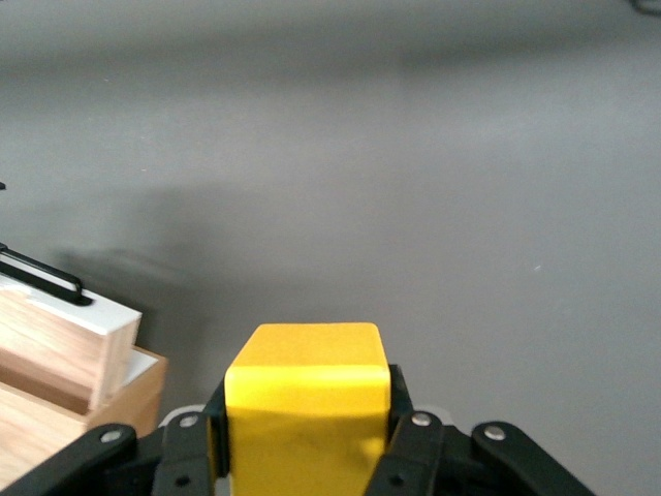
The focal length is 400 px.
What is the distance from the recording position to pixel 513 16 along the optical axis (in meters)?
0.55

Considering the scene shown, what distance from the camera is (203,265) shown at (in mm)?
724

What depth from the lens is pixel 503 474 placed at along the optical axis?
0.315ft

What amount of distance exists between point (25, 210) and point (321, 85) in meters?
0.63

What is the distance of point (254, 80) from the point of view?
25.04 inches

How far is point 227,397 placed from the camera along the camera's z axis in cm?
12.2

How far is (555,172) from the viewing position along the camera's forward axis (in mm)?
586

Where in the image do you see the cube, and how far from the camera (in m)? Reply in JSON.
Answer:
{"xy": [307, 398], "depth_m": 0.119}

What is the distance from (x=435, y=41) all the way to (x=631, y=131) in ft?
1.00

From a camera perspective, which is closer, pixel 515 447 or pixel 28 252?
pixel 515 447

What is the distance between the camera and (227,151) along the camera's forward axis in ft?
2.20

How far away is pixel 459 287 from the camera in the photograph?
650 mm

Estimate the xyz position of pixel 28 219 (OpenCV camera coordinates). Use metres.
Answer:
(-0.595, -0.059, 0.772)

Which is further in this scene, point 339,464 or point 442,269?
point 442,269

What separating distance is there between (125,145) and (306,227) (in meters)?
0.35

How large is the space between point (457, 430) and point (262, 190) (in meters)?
0.60

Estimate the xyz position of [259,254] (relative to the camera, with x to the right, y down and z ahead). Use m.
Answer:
(-0.129, 0.009, 0.701)

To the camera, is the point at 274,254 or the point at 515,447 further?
the point at 274,254
